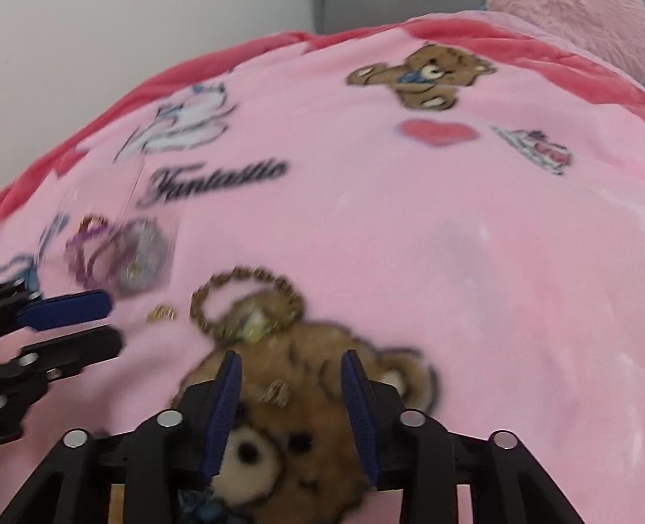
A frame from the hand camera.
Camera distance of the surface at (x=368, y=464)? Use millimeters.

72 mm

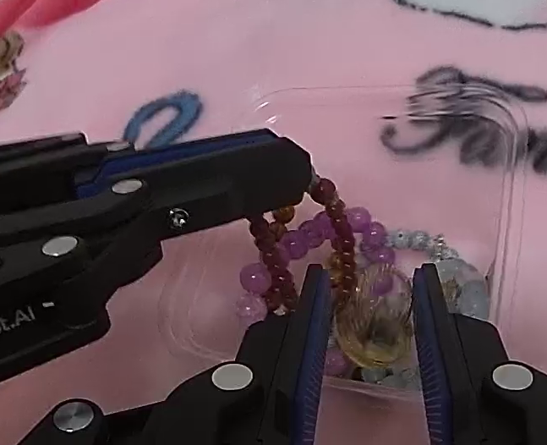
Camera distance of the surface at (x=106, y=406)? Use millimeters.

205 mm

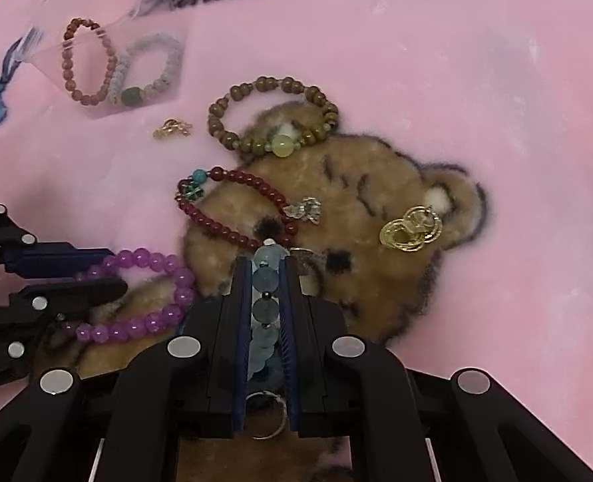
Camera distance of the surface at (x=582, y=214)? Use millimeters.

159 mm

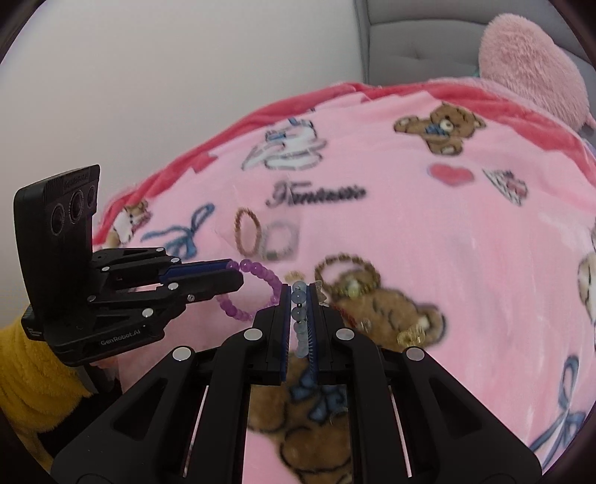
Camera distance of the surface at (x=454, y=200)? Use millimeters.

267 mm

